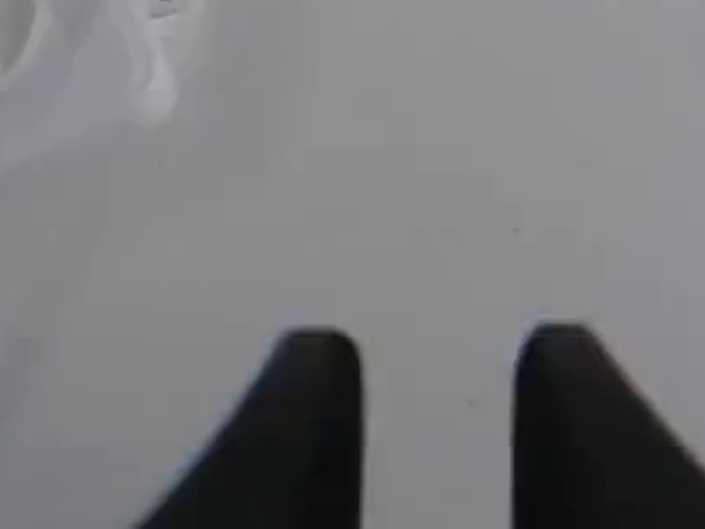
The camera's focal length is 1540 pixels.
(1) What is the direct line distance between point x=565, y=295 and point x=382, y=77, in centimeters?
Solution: ~5.2 cm.
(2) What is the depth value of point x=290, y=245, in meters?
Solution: ~0.281 m.
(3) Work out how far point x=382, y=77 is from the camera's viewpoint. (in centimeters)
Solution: ~28.2 cm.
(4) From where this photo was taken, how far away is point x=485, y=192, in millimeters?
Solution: ~282 mm.
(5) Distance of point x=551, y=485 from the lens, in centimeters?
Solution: ~10.0 cm.
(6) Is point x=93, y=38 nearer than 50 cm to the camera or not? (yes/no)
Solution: Yes.
